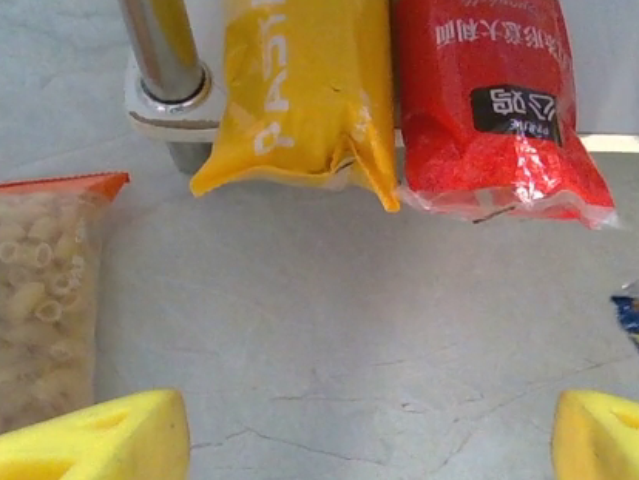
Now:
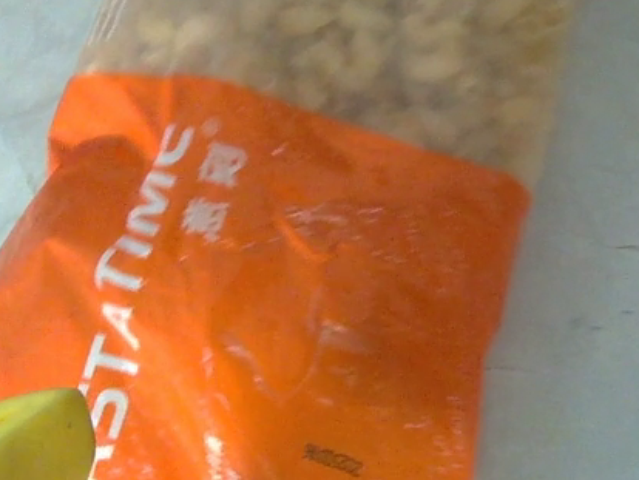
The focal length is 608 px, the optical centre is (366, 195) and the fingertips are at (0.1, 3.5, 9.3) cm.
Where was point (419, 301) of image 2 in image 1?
out of view
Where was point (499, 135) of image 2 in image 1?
[41, 410]
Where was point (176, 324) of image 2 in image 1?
out of view
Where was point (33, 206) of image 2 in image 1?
out of view
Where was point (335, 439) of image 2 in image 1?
out of view
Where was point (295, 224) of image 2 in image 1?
out of view
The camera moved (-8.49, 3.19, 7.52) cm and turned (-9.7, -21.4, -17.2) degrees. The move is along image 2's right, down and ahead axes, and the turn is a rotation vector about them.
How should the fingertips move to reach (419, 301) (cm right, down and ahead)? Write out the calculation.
Same point in image 1: out of view, so can't triangulate
Estimated depth: about 16.9 cm
Right of the camera = (x - centre x) * depth / focal length = (419 - 366) * 16.9 / 608 = 1.5 cm
Down from the camera = (y - centre y) * depth / focal length = (301 - 195) * 16.9 / 608 = 2.9 cm
Offset = (right, down, depth) - fingertips = (1.5, 2.9, 16.9) - (0.1, 3.5, 9.3) = (1.4, -0.6, 7.6) cm
Between the fingers? no
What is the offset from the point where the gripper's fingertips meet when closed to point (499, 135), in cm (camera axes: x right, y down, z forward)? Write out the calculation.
Same point in image 1: (41, 410)
Lens distortion: small
Without the rotation = (41, 410) rotated by (9.7, 21.4, 17.2) degrees = (271, 224)
Disparity in x = 271 - 499 = -228 px
Pixels from centre = 271 - 366 = -95 px
Depth = (focal length * move right - pixels from centre * move ahead) / disparity = (608 * (-8.49) - (-95) * 7.52) / (-228) = (-5161.92 - (-714.4)) / (-228) = -4447.52 / (-228) = 19.5 cm
Right of the camera = (x - centre x) * depth / focal length = (499 - 366) * 19.5 / 608 = 4.3 cm
Down from the camera = (y - centre y) * depth / focal length = (135 - 195) * 19.5 / 608 = -1.9 cm
Offset = (right, down, depth) - fingertips = (4.3, -1.9, 19.5) - (0.1, 3.5, 9.3) = (4.2, -5.4, 10.2) cm
Between the fingers? no
